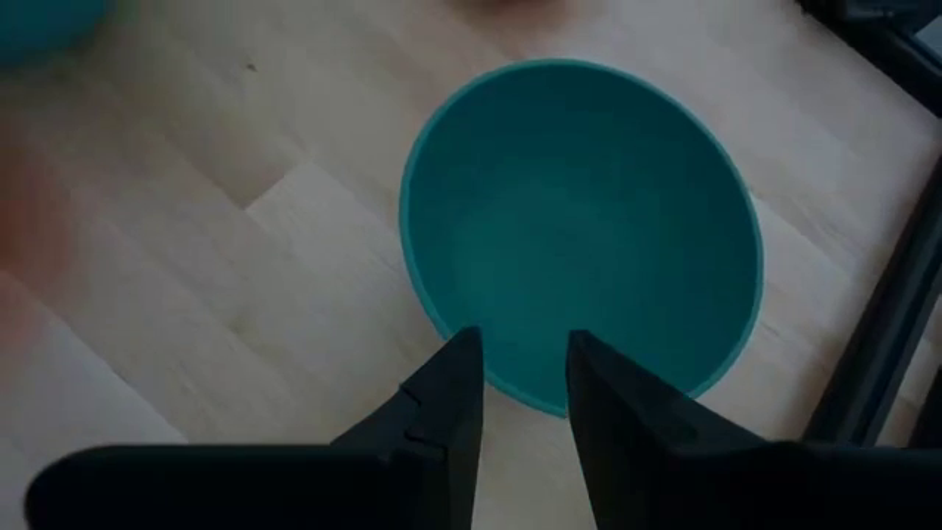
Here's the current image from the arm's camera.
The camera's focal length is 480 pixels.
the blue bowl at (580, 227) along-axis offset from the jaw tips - 14.7 centimeters
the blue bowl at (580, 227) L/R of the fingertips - Right
